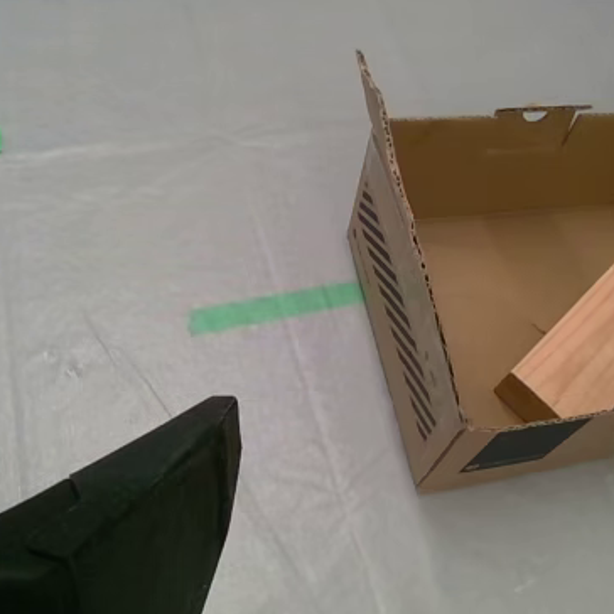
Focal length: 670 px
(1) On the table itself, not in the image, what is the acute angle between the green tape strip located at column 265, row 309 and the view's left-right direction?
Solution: 15 degrees
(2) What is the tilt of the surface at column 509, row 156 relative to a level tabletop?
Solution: 89 degrees
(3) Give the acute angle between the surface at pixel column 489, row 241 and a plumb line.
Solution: 88 degrees
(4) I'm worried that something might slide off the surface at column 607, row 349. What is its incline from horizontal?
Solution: 5 degrees
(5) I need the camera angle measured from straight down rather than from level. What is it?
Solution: 32 degrees
